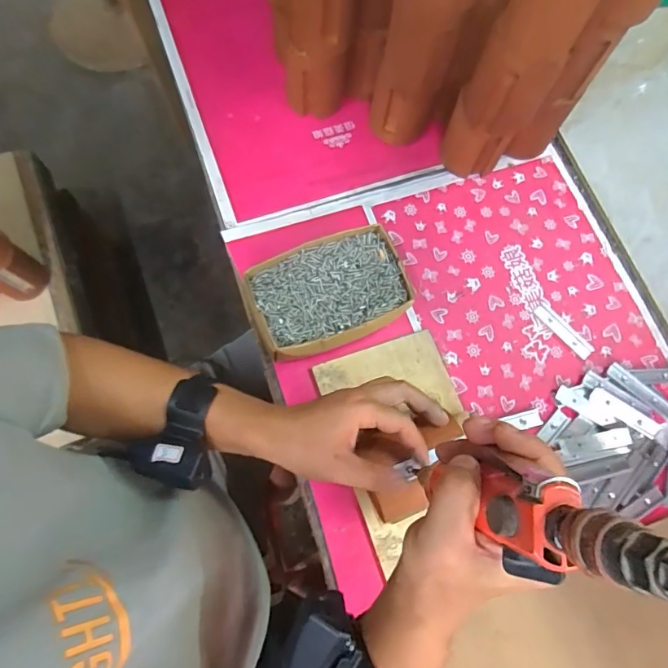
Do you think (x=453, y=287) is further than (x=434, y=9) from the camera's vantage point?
Yes

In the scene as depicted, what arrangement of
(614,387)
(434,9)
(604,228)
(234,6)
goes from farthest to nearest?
1. (234,6)
2. (604,228)
3. (614,387)
4. (434,9)

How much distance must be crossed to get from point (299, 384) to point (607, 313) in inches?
14.98

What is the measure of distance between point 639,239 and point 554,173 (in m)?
0.14

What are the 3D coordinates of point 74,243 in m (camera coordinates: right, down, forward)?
(-0.616, -0.214, 1.109)

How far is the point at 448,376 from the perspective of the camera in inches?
20.68

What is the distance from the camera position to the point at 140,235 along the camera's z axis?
1300 millimetres

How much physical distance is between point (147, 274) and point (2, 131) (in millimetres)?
583

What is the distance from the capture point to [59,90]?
1374mm

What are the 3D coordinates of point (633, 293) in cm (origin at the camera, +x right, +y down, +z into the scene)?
(36.5, -4.9, 56.9)

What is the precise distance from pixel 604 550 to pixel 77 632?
25.2cm

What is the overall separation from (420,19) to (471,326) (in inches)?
12.67

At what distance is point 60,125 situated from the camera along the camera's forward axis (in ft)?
4.35

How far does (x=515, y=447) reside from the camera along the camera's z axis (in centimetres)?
26.4

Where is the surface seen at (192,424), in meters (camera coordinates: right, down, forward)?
(-0.123, 0.078, 0.407)

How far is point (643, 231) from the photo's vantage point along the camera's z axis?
1.932 ft

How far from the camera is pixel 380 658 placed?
29.1cm

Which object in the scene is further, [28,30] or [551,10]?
[28,30]

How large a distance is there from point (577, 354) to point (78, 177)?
1.33m

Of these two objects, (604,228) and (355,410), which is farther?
(604,228)

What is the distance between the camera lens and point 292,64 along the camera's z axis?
57.2 centimetres

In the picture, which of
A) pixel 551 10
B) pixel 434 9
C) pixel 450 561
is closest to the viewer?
pixel 450 561

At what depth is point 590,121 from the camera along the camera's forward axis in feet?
2.08
